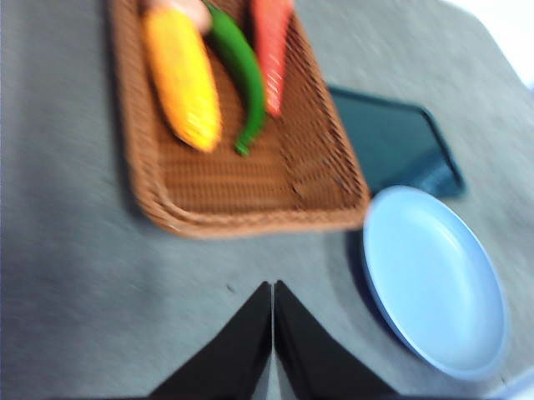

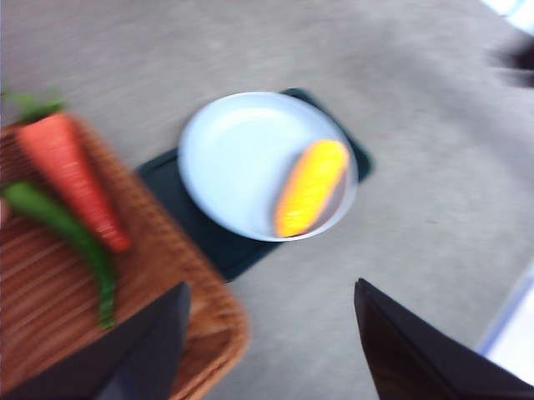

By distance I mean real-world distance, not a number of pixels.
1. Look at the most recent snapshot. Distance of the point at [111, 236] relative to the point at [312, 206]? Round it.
8 in.
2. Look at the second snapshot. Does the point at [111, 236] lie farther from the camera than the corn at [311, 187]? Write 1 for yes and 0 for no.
0
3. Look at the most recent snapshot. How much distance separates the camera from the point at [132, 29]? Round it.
21 in.
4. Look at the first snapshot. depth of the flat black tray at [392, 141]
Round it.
20 in.
